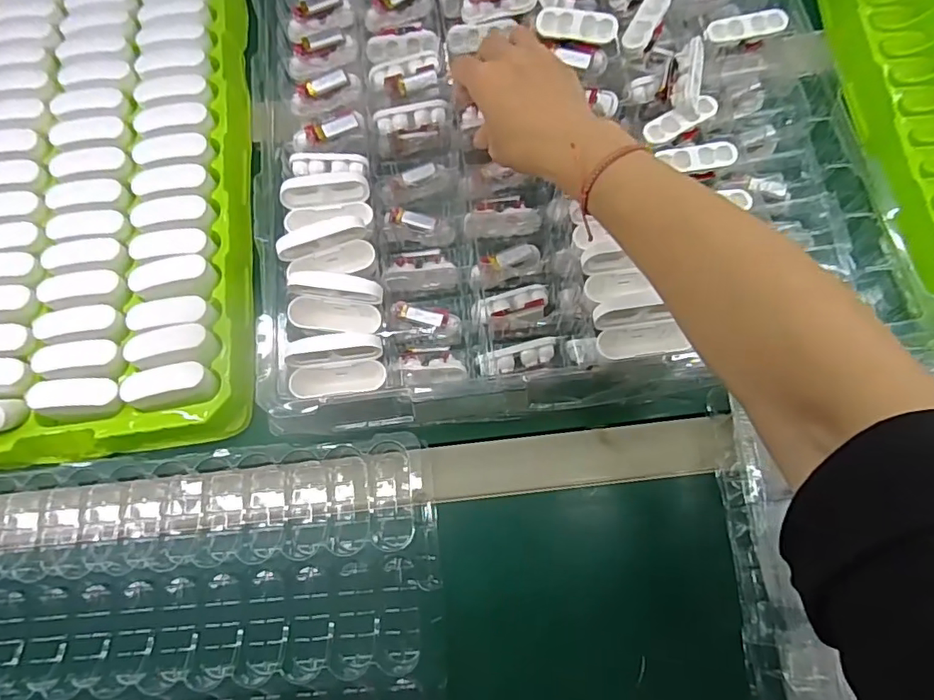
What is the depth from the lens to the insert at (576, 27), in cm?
44.2
